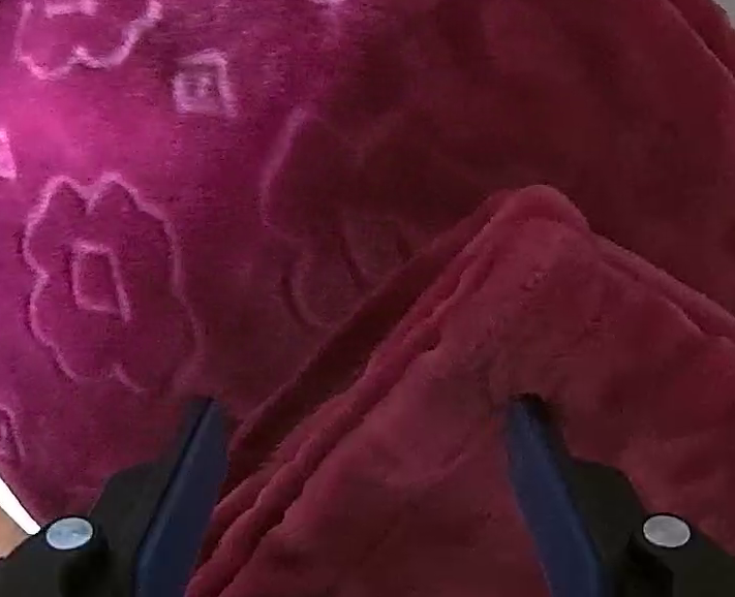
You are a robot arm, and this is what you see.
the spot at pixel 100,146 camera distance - 8 inches
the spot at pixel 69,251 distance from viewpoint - 8 inches
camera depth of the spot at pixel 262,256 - 7 inches
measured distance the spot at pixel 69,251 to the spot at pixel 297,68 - 4 inches
